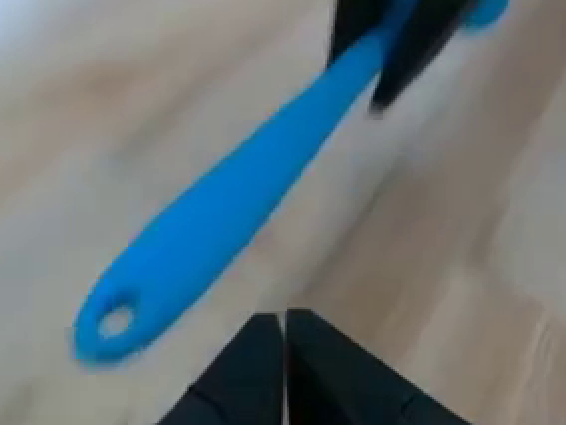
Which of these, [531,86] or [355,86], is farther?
[531,86]

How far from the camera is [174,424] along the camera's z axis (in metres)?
0.066

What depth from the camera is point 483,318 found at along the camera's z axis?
194mm

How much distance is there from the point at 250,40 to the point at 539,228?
0.137m

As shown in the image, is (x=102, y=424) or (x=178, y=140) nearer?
(x=102, y=424)

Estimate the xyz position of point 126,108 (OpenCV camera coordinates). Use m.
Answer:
(-0.059, -0.039, 0.239)

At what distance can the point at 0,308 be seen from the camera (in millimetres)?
176

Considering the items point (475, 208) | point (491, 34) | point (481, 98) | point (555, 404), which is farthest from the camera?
point (491, 34)

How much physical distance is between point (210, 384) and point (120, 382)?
9.9cm

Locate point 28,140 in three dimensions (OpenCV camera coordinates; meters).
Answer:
(-0.090, -0.025, 0.222)

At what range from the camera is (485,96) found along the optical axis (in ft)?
0.875

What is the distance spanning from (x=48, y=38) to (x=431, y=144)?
0.523 ft

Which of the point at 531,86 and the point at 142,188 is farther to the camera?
the point at 531,86

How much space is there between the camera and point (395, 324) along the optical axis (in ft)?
0.621

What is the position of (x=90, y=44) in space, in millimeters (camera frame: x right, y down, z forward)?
(-80, -69, 262)

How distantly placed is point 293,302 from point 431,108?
0.110 m

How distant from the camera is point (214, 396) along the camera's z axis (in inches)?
2.87

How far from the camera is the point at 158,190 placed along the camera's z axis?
8.39 inches

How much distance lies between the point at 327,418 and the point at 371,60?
11.5cm

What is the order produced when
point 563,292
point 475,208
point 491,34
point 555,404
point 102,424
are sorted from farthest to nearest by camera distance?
point 491,34, point 475,208, point 563,292, point 555,404, point 102,424

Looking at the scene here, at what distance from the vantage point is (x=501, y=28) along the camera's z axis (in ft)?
0.992

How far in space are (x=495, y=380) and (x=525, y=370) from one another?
0.40 inches

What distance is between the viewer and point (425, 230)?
215 millimetres
